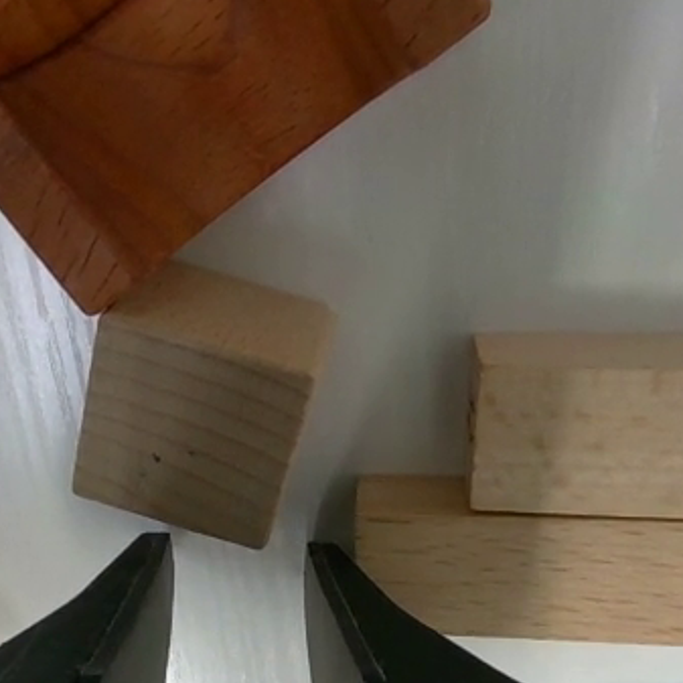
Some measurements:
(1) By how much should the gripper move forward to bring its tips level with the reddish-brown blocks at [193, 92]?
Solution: About 0.023 m.
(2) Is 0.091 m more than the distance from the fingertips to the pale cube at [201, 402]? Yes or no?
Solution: Yes.
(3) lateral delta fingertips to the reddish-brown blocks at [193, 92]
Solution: Left 0.004 m.
